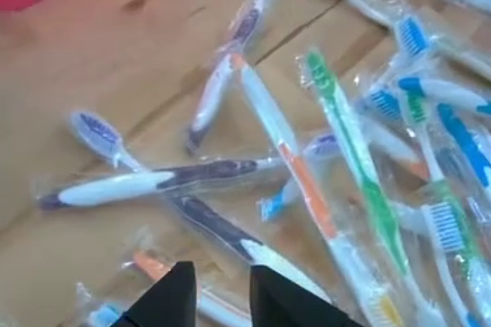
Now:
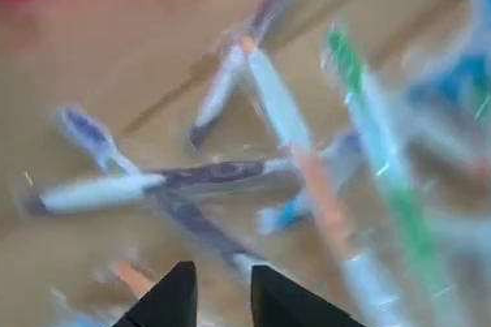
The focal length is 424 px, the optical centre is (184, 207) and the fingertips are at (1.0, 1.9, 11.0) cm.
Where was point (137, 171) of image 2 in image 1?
[146, 169]
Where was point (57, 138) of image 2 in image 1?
[68, 140]
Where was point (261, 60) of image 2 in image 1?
[250, 73]
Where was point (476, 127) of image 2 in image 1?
[413, 133]
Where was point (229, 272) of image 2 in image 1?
[234, 256]
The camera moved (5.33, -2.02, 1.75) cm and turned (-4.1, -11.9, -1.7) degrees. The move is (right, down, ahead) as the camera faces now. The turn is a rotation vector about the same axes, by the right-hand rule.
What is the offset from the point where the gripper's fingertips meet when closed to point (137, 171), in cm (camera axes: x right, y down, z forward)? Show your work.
Same point in image 1: (146, 169)
Lens distortion: small
With the camera's turn undone = (146, 169) rotated by (4.1, 11.9, 1.7) degrees = (236, 138)
Disparity in x = 236 - 137 = 99 px
Pixels from centre = 236 - 184 = 52 px
Depth = (focal length * move right - pixels from centre * move ahead) / disparity = (424 * 5.33 - 52 * 1.75) / 99 = (2259.92 - 91) / 99 = 2168.92 / 99 = 21.9 cm
Right of the camera = (x - centre x) * depth / focal length = (137 - 184) * 21.9 / 424 = -2.4 cm
Down from the camera = (y - centre y) * depth / focal length = (171 - 207) * 21.9 / 424 = -1.9 cm
Offset = (right, down, depth) - fingertips = (-2.4, -1.9, 21.9) - (1.0, 1.9, 11.0) = (-3.4, -3.8, 10.9) cm
Between the fingers? no
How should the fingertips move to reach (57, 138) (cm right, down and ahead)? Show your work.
Same point in image 1: (68, 140)
Lens distortion: small
With the camera's turn undone = (68, 140) rotated by (4.1, 11.9, 1.7) degrees = (160, 109)
Disparity in x = 160 - 57 = 103 px
Pixels from centre = 160 - 184 = -24 px
Depth = (focal length * move right - pixels from centre * move ahead) / disparity = (424 * 5.33 - (-24) * 1.75) / 103 = (2259.92 - (-42)) / 103 = 2301.92 / 103 = 22.3 cm
Right of the camera = (x - centre x) * depth / focal length = (57 - 184) * 22.3 / 424 = -6.7 cm
Down from the camera = (y - centre y) * depth / focal length = (138 - 207) * 22.3 / 424 = -3.6 cm
Offset = (right, down, depth) - fingertips = (-6.7, -3.6, 22.3) - (1.0, 1.9, 11.0) = (-7.7, -5.5, 11.3) cm
Between the fingers? no
